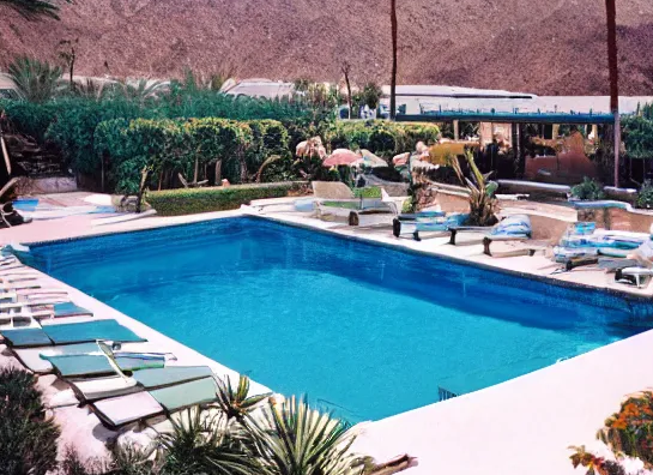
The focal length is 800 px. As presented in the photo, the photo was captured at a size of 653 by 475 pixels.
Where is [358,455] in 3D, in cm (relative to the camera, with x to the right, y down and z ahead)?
(23, 155, 571)

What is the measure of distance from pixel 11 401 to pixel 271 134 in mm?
15956

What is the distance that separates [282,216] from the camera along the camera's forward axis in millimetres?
17806

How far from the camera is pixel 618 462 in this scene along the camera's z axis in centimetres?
527

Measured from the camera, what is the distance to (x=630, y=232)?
13099mm

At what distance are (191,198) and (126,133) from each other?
9.04ft

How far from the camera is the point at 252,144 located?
69.7 feet

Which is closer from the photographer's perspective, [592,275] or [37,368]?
[37,368]

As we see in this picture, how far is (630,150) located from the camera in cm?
1909

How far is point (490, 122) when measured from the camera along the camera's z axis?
25.2 m

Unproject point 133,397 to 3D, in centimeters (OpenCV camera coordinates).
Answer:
(-171, 141, 706)

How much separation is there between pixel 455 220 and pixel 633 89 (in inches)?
2444

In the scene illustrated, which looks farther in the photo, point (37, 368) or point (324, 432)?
point (37, 368)

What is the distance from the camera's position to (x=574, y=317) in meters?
10.8

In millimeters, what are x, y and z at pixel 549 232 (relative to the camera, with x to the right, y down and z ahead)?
(3882, -95, 13856)

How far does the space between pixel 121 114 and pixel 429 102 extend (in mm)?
23698

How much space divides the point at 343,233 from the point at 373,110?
1553 inches

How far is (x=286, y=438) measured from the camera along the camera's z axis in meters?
5.16

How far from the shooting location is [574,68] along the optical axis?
7426 cm

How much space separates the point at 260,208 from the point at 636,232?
29.6 feet

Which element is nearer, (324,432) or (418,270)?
(324,432)

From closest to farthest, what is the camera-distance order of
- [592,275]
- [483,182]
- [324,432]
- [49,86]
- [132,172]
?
[324,432] < [592,275] < [483,182] < [132,172] < [49,86]

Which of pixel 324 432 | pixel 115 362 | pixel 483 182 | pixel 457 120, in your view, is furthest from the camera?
pixel 457 120
